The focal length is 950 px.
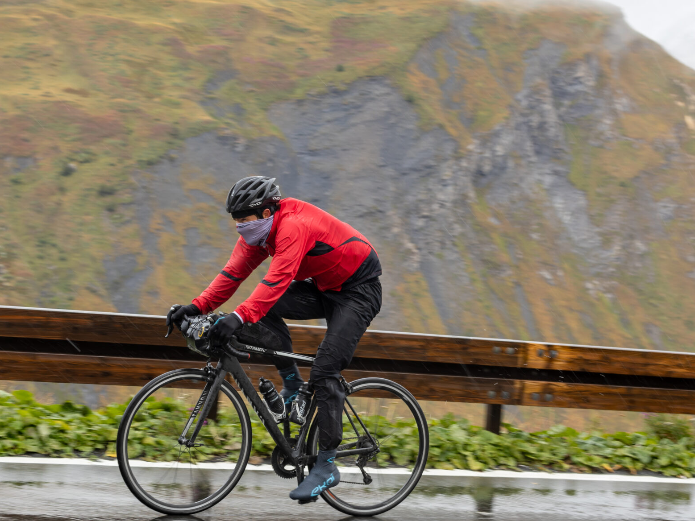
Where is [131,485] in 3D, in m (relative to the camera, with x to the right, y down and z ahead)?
(-1.13, 1.18, 4.95)

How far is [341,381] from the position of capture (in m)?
5.41

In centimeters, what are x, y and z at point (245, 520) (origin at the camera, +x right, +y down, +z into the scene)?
(-53, 135, 493)

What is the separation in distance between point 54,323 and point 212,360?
1.77m

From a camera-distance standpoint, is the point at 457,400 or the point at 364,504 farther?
the point at 457,400

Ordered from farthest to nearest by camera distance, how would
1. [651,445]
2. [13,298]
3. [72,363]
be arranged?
1. [13,298]
2. [651,445]
3. [72,363]

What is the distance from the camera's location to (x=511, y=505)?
584cm

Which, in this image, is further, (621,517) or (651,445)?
(651,445)

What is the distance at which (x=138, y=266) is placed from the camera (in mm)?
76271

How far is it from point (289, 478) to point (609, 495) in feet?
7.30

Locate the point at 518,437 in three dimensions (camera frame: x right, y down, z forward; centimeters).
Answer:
(130, 135, 739)

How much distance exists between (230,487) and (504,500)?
5.90 ft

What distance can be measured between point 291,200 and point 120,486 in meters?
1.92

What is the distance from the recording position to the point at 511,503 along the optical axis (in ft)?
19.3

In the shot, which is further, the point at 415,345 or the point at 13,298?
the point at 13,298

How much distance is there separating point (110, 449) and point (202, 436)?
1.25 metres

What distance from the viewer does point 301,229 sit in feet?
16.2

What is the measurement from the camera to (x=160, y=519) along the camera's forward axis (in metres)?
4.83

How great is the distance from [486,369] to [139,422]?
318 centimetres

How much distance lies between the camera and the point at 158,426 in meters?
5.14

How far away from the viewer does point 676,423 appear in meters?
8.20

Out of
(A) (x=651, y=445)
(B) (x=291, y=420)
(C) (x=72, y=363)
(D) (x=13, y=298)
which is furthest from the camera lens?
(D) (x=13, y=298)

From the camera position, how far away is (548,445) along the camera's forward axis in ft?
24.2
